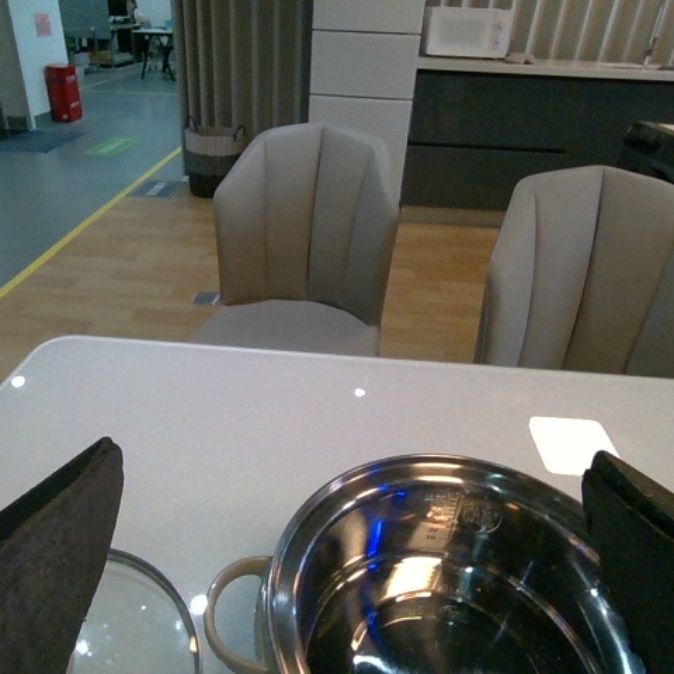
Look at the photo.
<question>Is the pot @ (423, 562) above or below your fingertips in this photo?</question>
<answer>below</answer>
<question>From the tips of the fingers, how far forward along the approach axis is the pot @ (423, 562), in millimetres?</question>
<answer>201</answer>
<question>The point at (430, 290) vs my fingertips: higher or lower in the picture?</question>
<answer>higher</answer>
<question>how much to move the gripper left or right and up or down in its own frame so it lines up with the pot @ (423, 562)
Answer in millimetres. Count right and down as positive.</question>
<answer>[83, 278]</answer>
